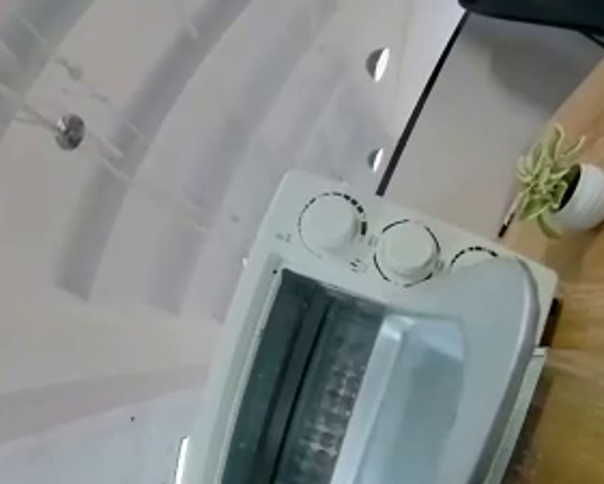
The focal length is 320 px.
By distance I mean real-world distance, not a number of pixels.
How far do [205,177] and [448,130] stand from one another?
13.167 feet

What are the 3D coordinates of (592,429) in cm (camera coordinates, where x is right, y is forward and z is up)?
(17.3, 12.0, -10.6)

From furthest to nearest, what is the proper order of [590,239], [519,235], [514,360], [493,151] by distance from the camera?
[493,151], [519,235], [590,239], [514,360]

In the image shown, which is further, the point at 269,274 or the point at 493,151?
the point at 493,151

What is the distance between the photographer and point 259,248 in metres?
0.269

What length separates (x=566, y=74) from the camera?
2.073ft

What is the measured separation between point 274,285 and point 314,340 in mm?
202

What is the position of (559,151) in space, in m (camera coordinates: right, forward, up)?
(0.208, 0.229, 0.095)

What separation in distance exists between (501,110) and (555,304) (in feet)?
1.820

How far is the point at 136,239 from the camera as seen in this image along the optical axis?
11.737 feet

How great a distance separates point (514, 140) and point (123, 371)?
6.822 feet

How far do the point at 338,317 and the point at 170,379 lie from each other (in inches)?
84.91

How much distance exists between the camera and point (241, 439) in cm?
26.8

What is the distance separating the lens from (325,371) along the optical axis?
18.05 inches

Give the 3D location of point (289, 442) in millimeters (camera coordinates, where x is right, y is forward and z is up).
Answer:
(-37, 439, -292)

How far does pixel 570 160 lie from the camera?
0.727ft

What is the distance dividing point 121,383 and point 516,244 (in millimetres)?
2008

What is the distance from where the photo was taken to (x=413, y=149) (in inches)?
25.04

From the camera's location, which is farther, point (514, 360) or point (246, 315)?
point (246, 315)

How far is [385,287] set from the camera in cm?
24.1

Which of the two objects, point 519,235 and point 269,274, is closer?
point 269,274

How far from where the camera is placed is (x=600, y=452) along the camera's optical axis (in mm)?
102

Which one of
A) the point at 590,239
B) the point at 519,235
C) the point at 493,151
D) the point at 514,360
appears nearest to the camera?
the point at 514,360
